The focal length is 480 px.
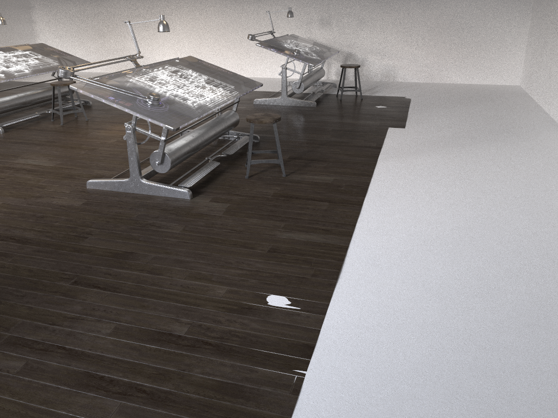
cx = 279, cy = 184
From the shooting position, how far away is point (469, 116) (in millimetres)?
6446

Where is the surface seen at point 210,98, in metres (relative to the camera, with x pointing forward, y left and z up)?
(4.36, 0.62, 0.77)

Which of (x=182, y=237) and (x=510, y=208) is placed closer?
(x=182, y=237)

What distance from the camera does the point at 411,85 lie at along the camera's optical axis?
346 inches

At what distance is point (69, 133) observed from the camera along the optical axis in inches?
233

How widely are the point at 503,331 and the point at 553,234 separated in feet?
4.14

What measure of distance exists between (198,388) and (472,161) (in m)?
3.65

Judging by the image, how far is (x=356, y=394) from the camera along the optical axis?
6.40ft

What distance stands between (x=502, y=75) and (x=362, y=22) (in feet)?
8.88

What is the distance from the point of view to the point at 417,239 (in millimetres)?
3195

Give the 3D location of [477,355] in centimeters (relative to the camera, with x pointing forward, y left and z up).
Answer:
(215, -88, -76)

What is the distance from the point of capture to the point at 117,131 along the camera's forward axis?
5953 millimetres

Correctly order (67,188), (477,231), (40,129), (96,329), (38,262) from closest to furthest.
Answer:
(96,329) < (38,262) < (477,231) < (67,188) < (40,129)

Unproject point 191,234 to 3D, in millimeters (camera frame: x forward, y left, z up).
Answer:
(3295, 597, -349)

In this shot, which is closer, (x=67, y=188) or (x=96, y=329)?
(x=96, y=329)

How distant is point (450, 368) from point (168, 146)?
280 centimetres

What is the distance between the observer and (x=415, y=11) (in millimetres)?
8731

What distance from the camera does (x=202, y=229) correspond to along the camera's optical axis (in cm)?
337

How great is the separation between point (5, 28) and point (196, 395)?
10946mm

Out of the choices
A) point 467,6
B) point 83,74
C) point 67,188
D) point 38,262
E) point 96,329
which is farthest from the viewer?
point 83,74

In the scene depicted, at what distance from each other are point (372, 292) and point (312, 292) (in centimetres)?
33

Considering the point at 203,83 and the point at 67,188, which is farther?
the point at 203,83

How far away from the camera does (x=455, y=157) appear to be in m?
4.83
